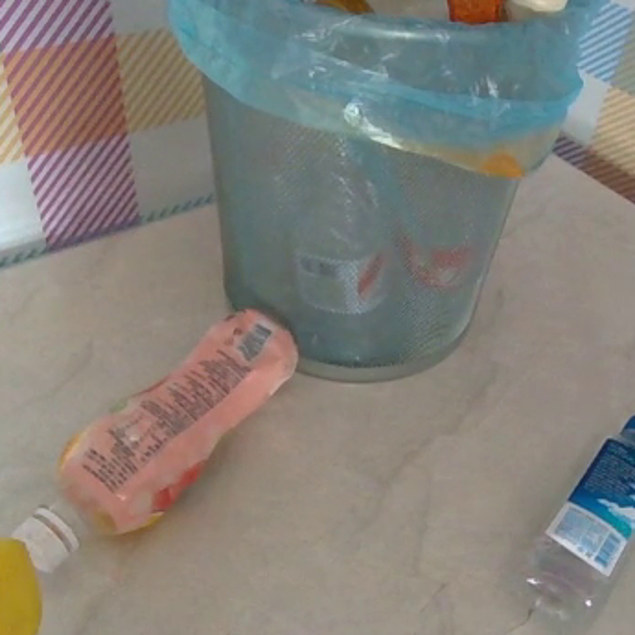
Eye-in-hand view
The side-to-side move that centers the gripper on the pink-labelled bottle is 130 millimetres to the left.
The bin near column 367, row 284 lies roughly 403 millimetres from the fingertips.
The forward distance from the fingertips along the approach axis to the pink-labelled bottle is 287 millimetres.
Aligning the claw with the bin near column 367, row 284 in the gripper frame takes 17 millimetres to the left and 131 millimetres down.
